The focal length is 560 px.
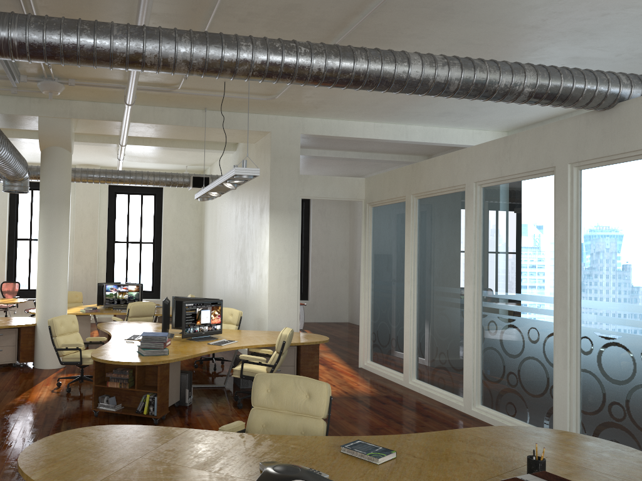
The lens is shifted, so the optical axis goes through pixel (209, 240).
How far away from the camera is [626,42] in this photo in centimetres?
625

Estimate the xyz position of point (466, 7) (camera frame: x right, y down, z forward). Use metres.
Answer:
(2.52, -2.30, 5.48)

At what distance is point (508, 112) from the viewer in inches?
363

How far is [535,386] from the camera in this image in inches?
239

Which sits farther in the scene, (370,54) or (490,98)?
(490,98)

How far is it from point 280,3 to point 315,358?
4.87m

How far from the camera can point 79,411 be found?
6.75m

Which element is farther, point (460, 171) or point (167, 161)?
point (167, 161)

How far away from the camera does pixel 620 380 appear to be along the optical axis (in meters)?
5.08

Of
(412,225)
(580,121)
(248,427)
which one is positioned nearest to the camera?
(248,427)

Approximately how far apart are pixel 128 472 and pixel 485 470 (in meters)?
2.01

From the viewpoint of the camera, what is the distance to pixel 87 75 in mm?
7833

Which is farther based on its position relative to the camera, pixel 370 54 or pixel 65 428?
pixel 65 428

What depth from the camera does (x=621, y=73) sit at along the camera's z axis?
5.14 metres

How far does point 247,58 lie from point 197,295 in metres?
12.4

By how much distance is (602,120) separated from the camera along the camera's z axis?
5.25 metres

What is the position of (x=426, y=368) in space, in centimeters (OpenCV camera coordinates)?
(316, 187, 811)

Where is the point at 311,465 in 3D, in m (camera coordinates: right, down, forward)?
(0.58, 1.28, 3.17)

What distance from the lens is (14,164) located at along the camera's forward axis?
31.3 ft

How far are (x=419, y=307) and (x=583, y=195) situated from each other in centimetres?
322

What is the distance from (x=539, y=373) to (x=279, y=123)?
18.5 feet

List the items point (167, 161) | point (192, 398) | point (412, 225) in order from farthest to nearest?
point (167, 161)
point (412, 225)
point (192, 398)

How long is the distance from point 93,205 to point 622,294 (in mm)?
12824
